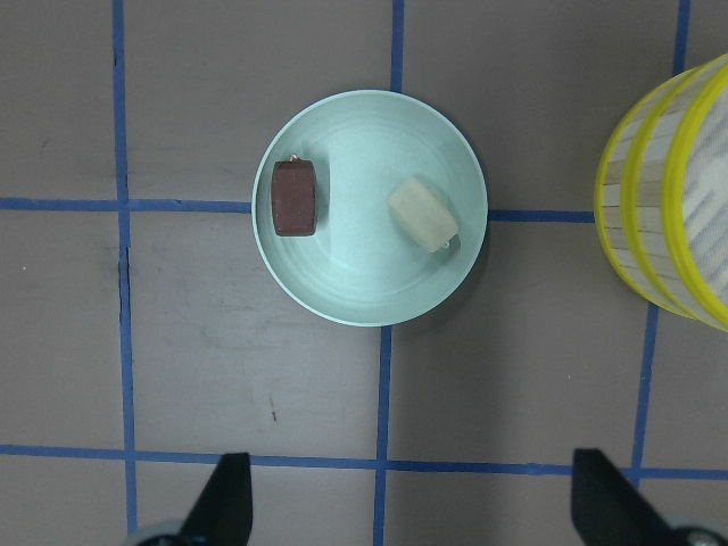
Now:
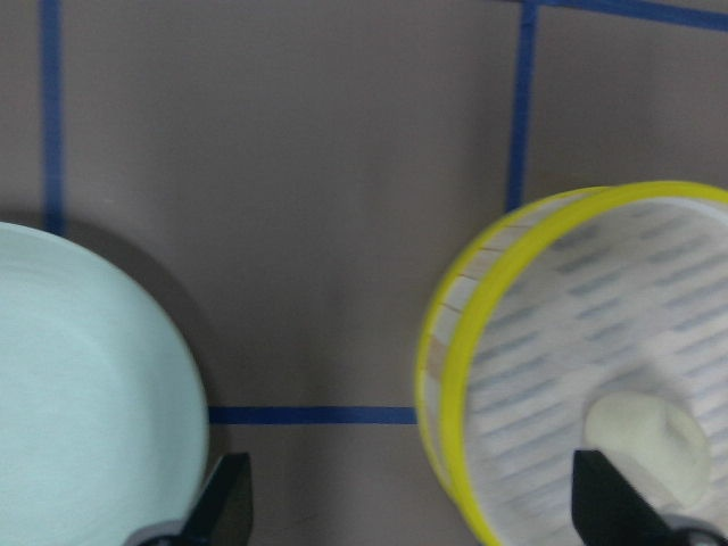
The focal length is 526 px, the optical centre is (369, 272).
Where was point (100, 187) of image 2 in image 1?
[422, 74]
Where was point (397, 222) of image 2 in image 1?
[599, 88]
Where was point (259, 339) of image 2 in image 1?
[512, 166]
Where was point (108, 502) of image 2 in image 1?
[423, 266]
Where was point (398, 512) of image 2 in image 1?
[599, 281]
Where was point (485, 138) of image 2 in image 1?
[658, 30]
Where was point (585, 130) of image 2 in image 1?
out of view
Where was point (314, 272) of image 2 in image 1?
[546, 122]
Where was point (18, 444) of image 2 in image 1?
[373, 229]
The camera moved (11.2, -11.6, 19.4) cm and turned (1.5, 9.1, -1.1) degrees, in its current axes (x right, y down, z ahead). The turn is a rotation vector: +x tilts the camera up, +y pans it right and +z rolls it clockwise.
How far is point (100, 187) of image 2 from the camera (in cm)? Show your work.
In image 1: (422, 74)
Lens distortion: small
With the camera's turn undone = (422, 74) rotated by (-1.5, -9.1, 1.1) degrees = (342, 91)
Parallax in x = 342 - 100 = 242 px
Pixels from centre = 342 - 369 = -27 px
Depth = (focal length * move right - pixels from centre * move ahead) / parallax = (526 * 11.2 - (-27) * 19.4) / 242 = (5891.2 - (-523.8)) / 242 = 6415 / 242 = 26.5 cm
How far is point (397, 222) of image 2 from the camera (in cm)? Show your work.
In image 1: (599, 88)
Lens distortion: small
With the camera's turn undone = (599, 88) rotated by (-1.5, -9.1, 1.1) degrees = (507, 116)
Parallax in x = 507 - 397 = 110 px
Pixels from centre = 507 - 369 = 138 px
Depth = (focal length * move right - pixels from centre * move ahead) / parallax = (526 * 11.2 - 138 * 19.4) / 110 = (5891.2 - 2677.2) / 110 = 3214 / 110 = 29.2 cm
